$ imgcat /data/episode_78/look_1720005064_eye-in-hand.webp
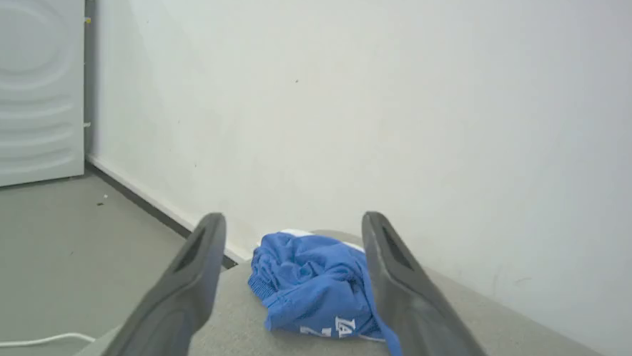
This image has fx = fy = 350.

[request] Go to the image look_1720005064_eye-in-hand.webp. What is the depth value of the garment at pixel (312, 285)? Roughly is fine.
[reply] 331 mm.
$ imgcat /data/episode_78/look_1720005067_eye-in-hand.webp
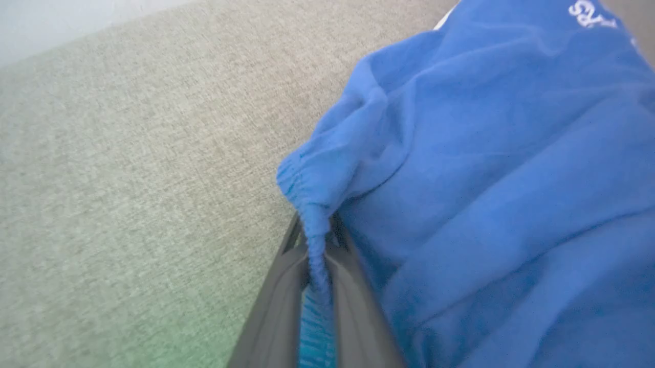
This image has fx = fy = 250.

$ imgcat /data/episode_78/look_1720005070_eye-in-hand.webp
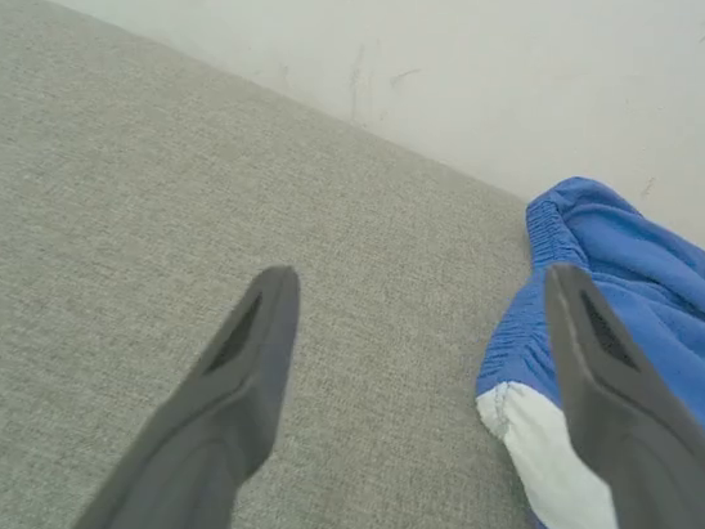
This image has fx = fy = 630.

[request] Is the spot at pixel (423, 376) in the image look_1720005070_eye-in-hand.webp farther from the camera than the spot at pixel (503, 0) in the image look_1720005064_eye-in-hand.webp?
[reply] No.
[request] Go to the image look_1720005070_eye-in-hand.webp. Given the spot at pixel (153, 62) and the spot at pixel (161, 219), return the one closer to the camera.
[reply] The spot at pixel (161, 219).
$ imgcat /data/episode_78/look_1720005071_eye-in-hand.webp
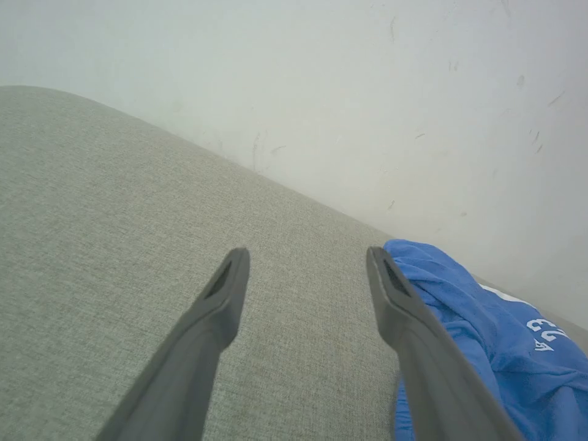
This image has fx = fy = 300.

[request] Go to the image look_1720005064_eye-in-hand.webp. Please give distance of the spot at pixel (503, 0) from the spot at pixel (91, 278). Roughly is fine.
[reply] 1108 mm.
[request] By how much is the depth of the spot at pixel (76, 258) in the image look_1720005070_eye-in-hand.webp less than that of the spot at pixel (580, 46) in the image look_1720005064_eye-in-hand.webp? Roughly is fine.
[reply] 276 mm.
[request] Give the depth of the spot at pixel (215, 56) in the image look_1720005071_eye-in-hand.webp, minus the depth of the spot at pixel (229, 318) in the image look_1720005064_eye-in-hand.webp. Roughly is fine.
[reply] 86 mm.
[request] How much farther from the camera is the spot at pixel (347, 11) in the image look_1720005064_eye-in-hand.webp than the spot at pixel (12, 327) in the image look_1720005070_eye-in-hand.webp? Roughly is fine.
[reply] 488 mm.
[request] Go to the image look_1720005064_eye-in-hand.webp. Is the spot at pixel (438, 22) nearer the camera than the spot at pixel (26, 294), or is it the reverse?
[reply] The spot at pixel (438, 22).
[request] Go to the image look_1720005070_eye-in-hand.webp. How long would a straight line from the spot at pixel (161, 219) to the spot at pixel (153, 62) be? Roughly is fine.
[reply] 163 mm.
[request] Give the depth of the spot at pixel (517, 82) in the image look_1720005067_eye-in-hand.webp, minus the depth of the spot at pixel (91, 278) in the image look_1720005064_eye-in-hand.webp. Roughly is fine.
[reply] -772 mm.
